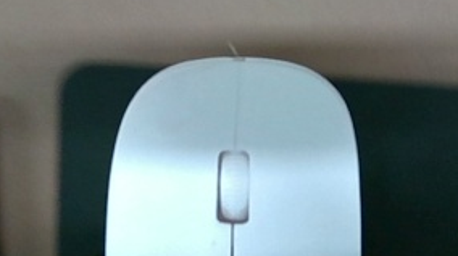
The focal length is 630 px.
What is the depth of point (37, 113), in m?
0.206
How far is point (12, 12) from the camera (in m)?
0.202
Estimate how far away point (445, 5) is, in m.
0.198
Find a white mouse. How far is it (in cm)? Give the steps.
Pixel: (234, 251)
Opposite edges: (105, 246), (360, 243)
Size in pixels = sqrt((360 - 105)^2 + (246 - 243)^2) = 255 px
Actual size: about 5.6 cm
Distance from the camera = focal length * actual size / size in pixels = 630 * 5.6 / 255 = 13.8 cm
